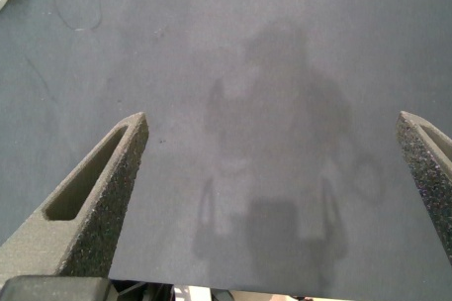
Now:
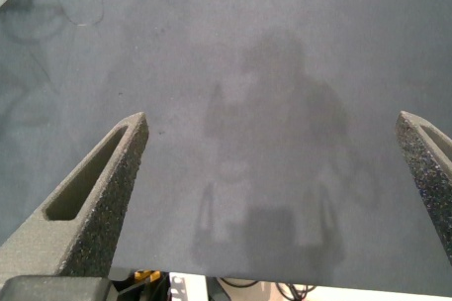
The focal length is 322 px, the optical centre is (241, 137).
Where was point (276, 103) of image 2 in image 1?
[280, 110]
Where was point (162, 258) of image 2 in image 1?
[164, 271]
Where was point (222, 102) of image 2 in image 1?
[224, 109]
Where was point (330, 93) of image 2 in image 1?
[336, 99]
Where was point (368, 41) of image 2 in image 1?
[375, 44]
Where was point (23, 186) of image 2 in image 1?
[22, 197]
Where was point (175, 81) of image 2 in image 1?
[176, 88]
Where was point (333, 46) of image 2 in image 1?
[339, 50]
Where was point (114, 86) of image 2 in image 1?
[113, 93]
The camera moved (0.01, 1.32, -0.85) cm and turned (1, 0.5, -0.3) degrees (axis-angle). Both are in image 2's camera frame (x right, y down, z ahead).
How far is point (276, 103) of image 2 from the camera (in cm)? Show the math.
Same point in image 1: (280, 110)
Lens distortion: small
Corrected for the turn = (280, 110) rotated by (-1, -0.5, 0.3) degrees = (277, 116)
Disparity in y = 116 - 103 = 13 px
Pixels from centre = 116 - 137 = -21 px
Depth = (focal length * move down - pixels from centre * move ahead) / disparity = (322 * 1.32 - (-21) * (-0.85)) / 13 = (425.04 - 17.85) / 13 = 407.19 / 13 = 31.3 cm
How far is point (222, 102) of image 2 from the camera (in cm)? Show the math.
Same point in image 1: (224, 109)
Lens distortion: small
Corrected for the turn = (224, 109) rotated by (-1, -0.5, 0.3) degrees = (221, 115)
Disparity in y = 115 - 102 = 13 px
Pixels from centre = 115 - 137 = -22 px
Depth = (focal length * move down - pixels from centre * move ahead) / disparity = (322 * 1.32 - (-22) * (-0.85)) / 13 = (425.04 - 18.7) / 13 = 406.34 / 13 = 31.3 cm
